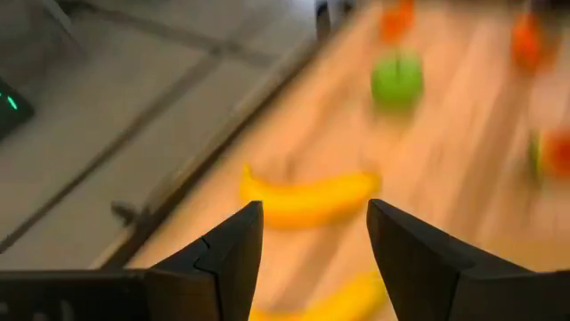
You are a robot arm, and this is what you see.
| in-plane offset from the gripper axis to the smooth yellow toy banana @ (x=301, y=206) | 6 millimeters right and 117 millimeters down |
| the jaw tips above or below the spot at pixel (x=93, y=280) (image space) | above |
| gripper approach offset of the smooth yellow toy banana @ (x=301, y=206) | 223 millimeters |
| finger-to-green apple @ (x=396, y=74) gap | 376 millimeters |
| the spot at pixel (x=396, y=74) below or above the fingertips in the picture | above |
